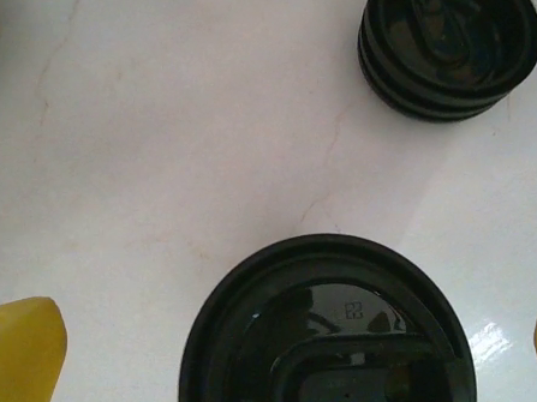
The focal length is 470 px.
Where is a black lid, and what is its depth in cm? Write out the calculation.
Location: (327, 339)
Edges: (190, 334), (464, 334)
Apparent size = 464 - 190 = 274 px
Real size ~ 8.4 cm
Distance = focal length * real size / apparent size = 470 * 8.4 / 274 = 14.4 cm
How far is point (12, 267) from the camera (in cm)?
24.4
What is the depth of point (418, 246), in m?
0.26
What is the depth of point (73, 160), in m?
0.26
